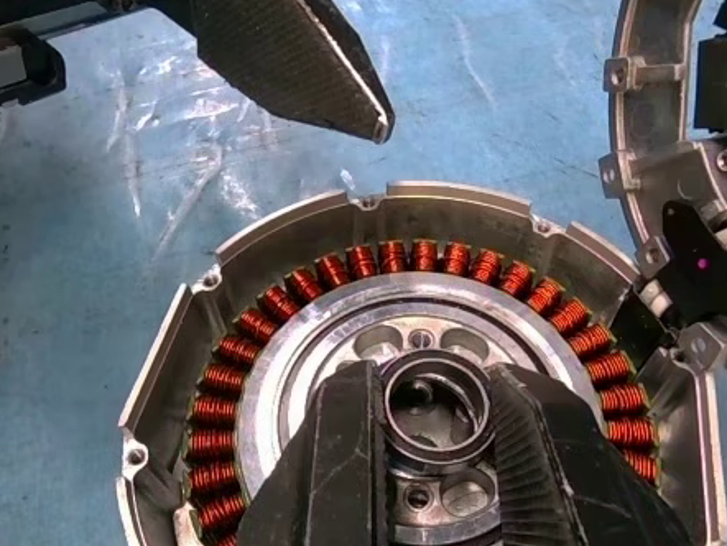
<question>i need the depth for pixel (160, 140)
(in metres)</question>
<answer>approx. 0.190 m</answer>
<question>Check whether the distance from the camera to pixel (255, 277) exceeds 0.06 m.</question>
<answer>yes</answer>
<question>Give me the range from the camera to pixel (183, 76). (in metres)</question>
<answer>approx. 0.208 m</answer>
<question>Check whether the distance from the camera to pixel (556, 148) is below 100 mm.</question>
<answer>no</answer>
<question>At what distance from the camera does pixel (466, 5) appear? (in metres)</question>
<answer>approx. 0.230 m</answer>
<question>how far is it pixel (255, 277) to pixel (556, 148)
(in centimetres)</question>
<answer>approx. 10.2 cm</answer>
